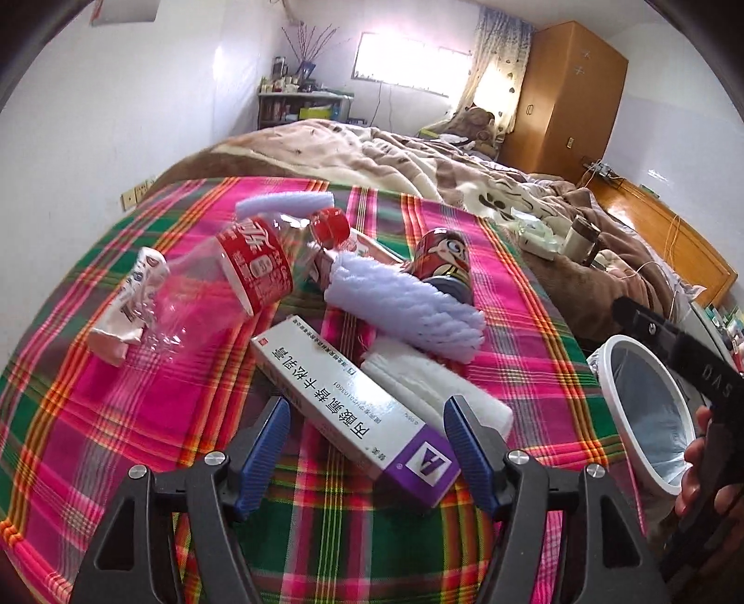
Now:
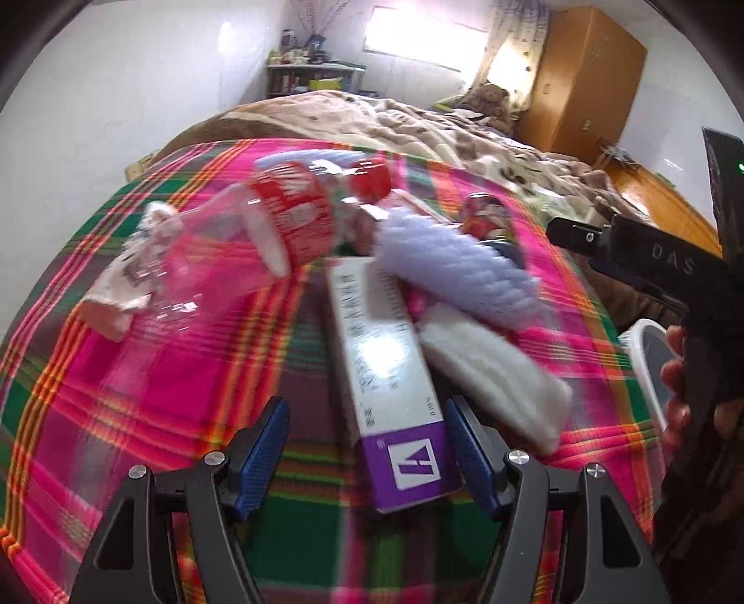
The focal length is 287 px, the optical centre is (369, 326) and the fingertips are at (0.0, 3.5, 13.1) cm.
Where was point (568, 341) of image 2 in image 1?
[523, 364]
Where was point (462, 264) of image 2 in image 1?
[401, 299]
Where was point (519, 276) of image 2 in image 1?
[458, 309]
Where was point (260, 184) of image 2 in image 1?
[229, 239]
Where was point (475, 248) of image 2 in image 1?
[415, 285]
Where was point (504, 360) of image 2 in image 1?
[441, 385]
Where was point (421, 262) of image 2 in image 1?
[366, 298]
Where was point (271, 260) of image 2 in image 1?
[242, 301]
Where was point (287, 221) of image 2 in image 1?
[250, 271]
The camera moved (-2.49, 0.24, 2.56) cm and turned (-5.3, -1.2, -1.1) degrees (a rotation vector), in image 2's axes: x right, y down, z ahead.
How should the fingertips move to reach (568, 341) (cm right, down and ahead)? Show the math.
Same point in image 1: (523, 364)
Lens distortion: too large to triangulate
Depth ≈ 18.6 cm
Right of the camera ≈ 15.7 cm
Down from the camera ≈ 1.2 cm
From the fingertips = (right, down, depth) − fingertips = (15.7, 1.2, 18.6) − (0.0, 3.5, 13.1) = (15.7, -2.3, 5.5) cm
Would the fingertips close on that exact spot? no
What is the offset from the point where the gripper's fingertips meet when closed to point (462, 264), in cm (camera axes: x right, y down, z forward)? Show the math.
Same point in image 1: (401, 299)
Lens distortion: too large to triangulate
Depth ≈ 14.0 cm
Right of the camera ≈ 4.8 cm
Down from the camera ≈ -3.2 cm
From the fingertips = (right, down, depth) − fingertips = (4.8, -3.2, 14.0) − (0.0, 3.5, 13.1) = (4.8, -6.7, 0.9) cm
Would the fingertips close on that exact spot? no
